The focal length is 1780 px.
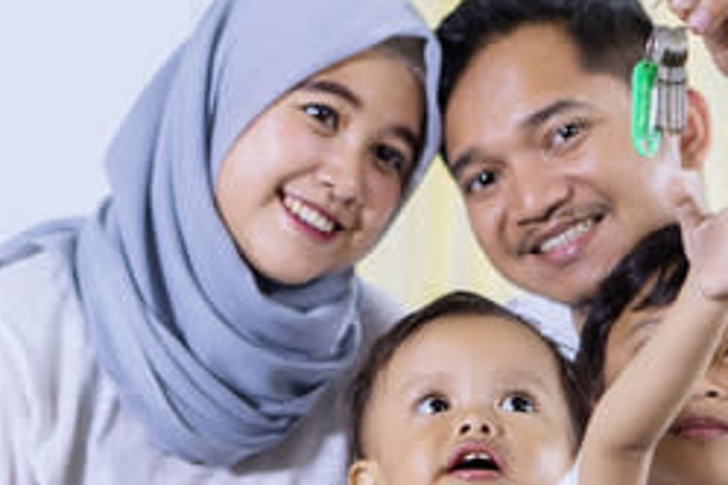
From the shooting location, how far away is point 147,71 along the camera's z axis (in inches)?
113

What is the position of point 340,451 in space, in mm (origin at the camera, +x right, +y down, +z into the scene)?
(-20, 177, 1499)

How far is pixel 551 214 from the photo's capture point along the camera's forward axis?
161 centimetres

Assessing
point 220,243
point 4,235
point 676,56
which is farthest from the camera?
point 4,235

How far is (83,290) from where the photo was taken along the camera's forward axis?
1.50 metres

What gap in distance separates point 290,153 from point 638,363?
457 mm

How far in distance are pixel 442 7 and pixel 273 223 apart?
155 cm

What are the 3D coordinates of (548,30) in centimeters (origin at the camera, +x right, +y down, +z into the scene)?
(17, -20, 168)

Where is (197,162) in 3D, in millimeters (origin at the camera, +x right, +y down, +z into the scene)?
(-139, -67, 1504)

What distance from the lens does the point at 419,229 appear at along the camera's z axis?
288cm

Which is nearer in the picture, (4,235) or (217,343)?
(217,343)

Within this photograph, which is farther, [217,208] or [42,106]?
[42,106]

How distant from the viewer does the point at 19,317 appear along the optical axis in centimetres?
146

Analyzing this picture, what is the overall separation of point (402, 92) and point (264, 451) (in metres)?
0.32

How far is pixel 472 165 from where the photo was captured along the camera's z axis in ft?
5.36

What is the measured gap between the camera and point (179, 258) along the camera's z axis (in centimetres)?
148

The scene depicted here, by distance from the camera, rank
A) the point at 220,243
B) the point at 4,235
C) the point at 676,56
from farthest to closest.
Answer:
the point at 4,235 > the point at 220,243 > the point at 676,56

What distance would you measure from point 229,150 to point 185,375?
0.21 metres

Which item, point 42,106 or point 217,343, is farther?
point 42,106

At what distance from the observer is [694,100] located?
1628 millimetres

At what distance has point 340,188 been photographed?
4.75 ft

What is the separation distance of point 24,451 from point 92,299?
0.14 meters

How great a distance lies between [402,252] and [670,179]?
5.44 ft
